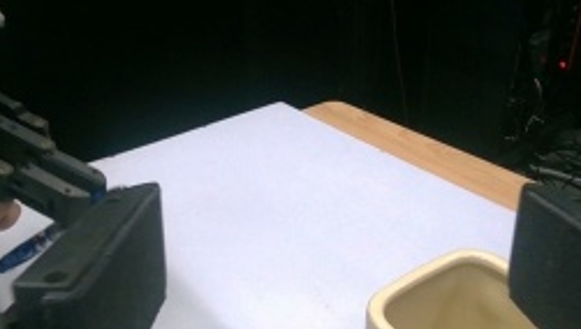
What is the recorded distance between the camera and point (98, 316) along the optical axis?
0.065m

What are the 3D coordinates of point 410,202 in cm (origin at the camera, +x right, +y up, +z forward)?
(11.7, -3.7, 49.0)

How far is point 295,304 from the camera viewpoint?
37.0 centimetres

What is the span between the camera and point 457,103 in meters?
1.639

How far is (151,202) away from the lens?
0.277 ft

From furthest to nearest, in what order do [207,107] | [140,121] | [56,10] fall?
[207,107], [140,121], [56,10]

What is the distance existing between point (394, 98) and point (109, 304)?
1624 millimetres

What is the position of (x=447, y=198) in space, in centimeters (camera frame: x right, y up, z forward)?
(15.3, -3.3, 49.3)

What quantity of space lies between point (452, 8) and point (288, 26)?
49.3cm

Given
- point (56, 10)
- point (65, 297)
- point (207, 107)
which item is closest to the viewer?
point (65, 297)

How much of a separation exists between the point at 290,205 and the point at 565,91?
1.886 m

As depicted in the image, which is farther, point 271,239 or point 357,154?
point 357,154

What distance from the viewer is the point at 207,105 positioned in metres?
1.382

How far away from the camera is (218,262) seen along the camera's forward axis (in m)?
0.414

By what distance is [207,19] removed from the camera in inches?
51.25

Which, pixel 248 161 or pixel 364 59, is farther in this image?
pixel 364 59

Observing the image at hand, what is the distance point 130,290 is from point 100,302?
10 mm

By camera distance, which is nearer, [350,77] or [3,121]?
[3,121]

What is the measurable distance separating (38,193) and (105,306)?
220 mm

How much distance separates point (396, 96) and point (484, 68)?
0.918 feet

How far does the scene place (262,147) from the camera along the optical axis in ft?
1.968

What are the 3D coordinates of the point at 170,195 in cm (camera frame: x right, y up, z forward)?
(-12.2, -3.2, 50.7)

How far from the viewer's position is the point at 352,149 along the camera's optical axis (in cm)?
59.3
